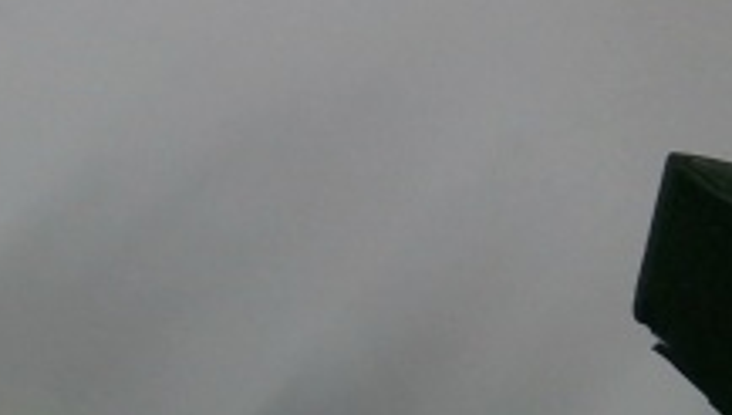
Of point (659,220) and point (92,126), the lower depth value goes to point (659,220).
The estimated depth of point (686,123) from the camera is 21.0 cm.
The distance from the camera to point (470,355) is 16.7 cm.
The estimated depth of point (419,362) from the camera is 16.4 cm.
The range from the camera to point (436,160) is 19.1 cm.
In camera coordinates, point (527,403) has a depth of 16.4 cm.
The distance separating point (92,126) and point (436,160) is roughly 8.8 cm.
